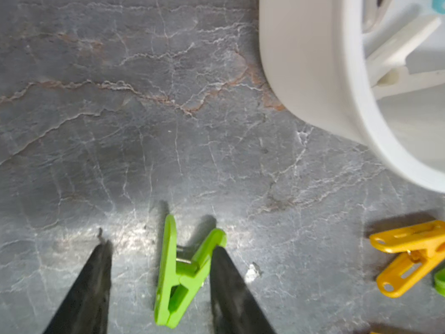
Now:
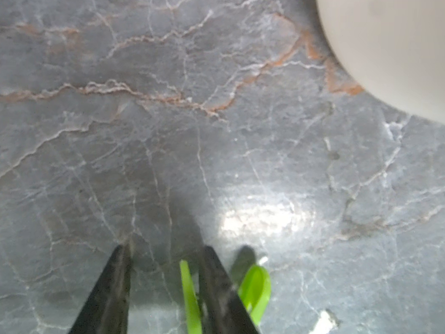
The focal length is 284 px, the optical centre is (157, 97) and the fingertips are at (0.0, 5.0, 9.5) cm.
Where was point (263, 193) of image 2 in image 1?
[217, 173]
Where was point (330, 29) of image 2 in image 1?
[266, 65]
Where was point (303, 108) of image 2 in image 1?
[247, 116]
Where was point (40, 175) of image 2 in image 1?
[59, 145]
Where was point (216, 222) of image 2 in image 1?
[183, 191]
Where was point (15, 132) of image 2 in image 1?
[45, 111]
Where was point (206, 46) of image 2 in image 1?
[188, 66]
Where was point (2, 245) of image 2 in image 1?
[20, 198]
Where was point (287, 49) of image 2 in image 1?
[239, 75]
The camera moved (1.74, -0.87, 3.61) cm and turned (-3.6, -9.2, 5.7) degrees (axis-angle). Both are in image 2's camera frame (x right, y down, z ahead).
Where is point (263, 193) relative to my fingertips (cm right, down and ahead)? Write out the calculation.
In image 1: (217, 173)
Lens distortion: small
With the camera's turn undone = (217, 173) rotated by (3.6, 9.2, -5.7) degrees = (272, 149)
Disparity in y = 149 - 193 = -44 px
Pixels from centre = 149 - 97 = 52 px
Depth = (focal length × move down - pixels from centre × move ahead) / disparity = (284 × (-0.87) - 52 × 3.61) / (-44) = (-247.08 - 187.72) / (-44) = -434.8 / (-44) = 9.9 cm
Right of the camera ≈ 3.7 cm
Down from the camera ≈ 3.1 cm
From the fingertips = (right, down, depth) - fingertips = (3.7, 3.1, 9.9) - (0.0, 5.0, 9.5) = (3.7, -1.9, 0.4) cm
If I closed now, would that point be between the fingertips? maybe
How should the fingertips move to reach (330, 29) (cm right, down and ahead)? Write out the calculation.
In image 1: (266, 65)
Lens distortion: small
With the camera's turn undone = (266, 65) rotated by (3.6, 9.2, -5.7) degrees = (319, 29)
Disparity in x = 319 - 330 = -11 px
Pixels from centre = 319 - 157 = 162 px
Depth = (focal length × move right - pixels from centre × move ahead) / disparity = (284 × 1.74 - 162 × 3.61) / (-11) = (494.16 - 584.82) / (-11) = -90.66 / (-11) = 8.2 cm
Right of the camera = (x - centre x) × depth / focal length = (330 - 157) × 8.2 / 284 = 5.0 cm
Down from the camera = (y - centre y) × depth / focal length = (29 - 97) × 8.2 / 284 = -2.0 cm
From the fingertips = (right, down, depth) - fingertips = (5.0, -2.0, 8.2) - (0.0, 5.0, 9.5) = (5.0, -7.0, -1.3) cm
If I closed now, would that point be between the fingertips? no
